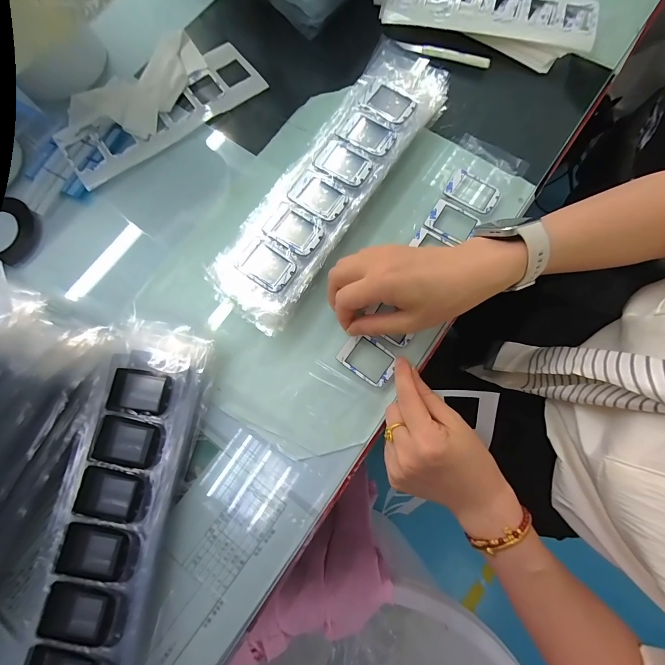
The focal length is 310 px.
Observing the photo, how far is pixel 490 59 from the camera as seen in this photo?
35.6 centimetres

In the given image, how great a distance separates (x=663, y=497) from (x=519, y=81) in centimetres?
43.5

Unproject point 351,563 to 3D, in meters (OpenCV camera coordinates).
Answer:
(0.026, 0.317, 0.432)

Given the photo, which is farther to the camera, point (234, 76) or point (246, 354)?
point (234, 76)

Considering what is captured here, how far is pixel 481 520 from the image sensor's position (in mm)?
248

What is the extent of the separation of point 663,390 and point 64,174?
55.6 centimetres

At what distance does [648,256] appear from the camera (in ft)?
0.924

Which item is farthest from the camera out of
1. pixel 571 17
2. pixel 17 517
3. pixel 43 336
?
pixel 571 17

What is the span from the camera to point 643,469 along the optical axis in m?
0.190

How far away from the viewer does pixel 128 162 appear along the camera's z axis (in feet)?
1.160

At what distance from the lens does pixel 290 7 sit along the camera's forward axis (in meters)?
0.368

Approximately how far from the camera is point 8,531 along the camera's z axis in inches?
10.04

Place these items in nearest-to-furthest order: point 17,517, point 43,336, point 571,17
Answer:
point 43,336
point 17,517
point 571,17

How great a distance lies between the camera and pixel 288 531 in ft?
0.883

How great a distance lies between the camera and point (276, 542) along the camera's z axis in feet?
0.876

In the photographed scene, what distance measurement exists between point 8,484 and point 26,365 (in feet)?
0.343

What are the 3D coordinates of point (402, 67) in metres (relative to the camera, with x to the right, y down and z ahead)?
(0.073, -0.277, 0.329)

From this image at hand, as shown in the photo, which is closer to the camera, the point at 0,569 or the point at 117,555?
the point at 117,555

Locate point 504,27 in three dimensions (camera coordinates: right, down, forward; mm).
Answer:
(193, -342, 353)

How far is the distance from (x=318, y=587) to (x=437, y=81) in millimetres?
610

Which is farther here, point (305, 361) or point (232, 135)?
point (232, 135)

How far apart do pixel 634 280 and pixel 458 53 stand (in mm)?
327

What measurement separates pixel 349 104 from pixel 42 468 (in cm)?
43.3
